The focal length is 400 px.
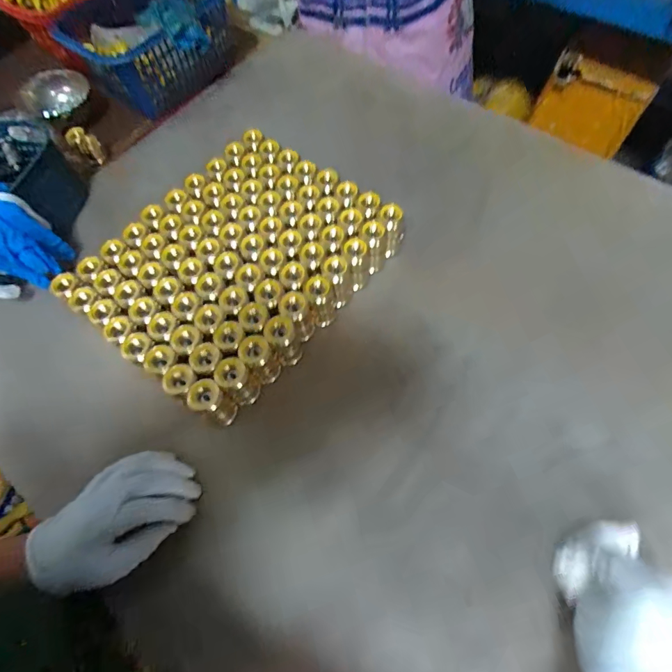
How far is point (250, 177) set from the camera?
0.510 meters

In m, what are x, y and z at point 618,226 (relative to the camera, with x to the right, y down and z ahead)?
(0.341, -0.132, 0.478)

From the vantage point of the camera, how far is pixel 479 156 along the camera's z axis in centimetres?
66.5

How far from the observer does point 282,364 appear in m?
0.448

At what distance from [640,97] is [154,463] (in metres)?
1.218

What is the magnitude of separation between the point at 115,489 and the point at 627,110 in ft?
4.119

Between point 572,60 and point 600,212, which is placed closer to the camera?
point 600,212

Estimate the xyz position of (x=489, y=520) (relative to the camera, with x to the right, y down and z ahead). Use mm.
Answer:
(145, 174, 376)

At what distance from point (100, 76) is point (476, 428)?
29.69 inches

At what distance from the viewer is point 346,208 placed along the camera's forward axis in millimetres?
476

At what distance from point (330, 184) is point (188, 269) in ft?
0.659

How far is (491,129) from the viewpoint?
24.32 inches

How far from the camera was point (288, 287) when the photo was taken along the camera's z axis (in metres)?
0.433

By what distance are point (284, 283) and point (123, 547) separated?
0.948ft

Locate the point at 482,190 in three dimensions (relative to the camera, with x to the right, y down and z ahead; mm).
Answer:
(198, -196, 537)

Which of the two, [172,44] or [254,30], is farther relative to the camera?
[254,30]

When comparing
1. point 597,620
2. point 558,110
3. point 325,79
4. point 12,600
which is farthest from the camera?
point 558,110

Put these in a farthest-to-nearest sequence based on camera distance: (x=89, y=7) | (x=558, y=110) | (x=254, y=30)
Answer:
1. (x=558, y=110)
2. (x=254, y=30)
3. (x=89, y=7)

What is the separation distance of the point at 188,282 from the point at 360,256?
195mm

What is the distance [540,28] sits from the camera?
3.498 ft

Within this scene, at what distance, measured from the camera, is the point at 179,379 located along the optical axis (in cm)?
39.8

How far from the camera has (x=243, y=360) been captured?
39.9cm
